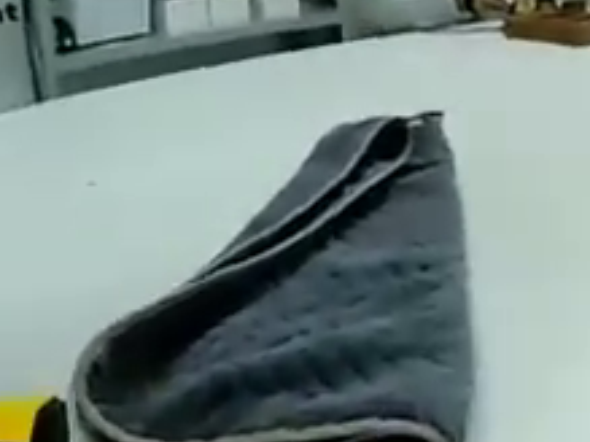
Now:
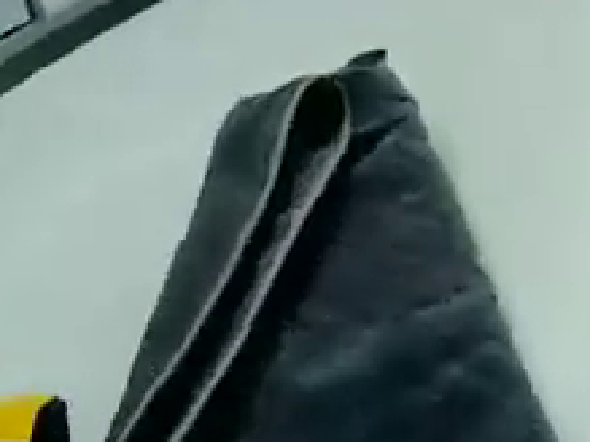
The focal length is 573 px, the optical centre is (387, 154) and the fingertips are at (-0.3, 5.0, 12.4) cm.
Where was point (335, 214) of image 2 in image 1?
[381, 197]
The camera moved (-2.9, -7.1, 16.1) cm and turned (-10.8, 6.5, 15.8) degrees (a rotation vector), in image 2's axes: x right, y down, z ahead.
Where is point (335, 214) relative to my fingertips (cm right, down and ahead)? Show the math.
In image 1: (381, 197)
Lens distortion: small
Without the rotation = (381, 197) rotated by (10.8, -6.5, -15.8) degrees = (313, 99)
Parallax in y = 99 - 214 = -115 px
Pixels from centre = 99 - 154 = -55 px
Depth = (focal length × move down - pixels from centre × move ahead) / parallax = (573 × (-7.1) - (-55) × 16.1) / (-115) = (-4068.3 - (-885.5)) / (-115) = -3182.8 / (-115) = 27.7 cm
Right of the camera = (x - centre x) × depth / focal length = (335 - 387) × 27.7 / 573 = -2.5 cm
Down from the camera = (y - centre y) × depth / focal length = (214 - 154) × 27.7 / 573 = 2.9 cm
Offset = (right, down, depth) - fingertips = (-2.5, 2.9, 27.7) - (-0.3, 5.0, 12.4) = (-2.2, -2.1, 15.3) cm
Would closing now pinch that exact spot? no
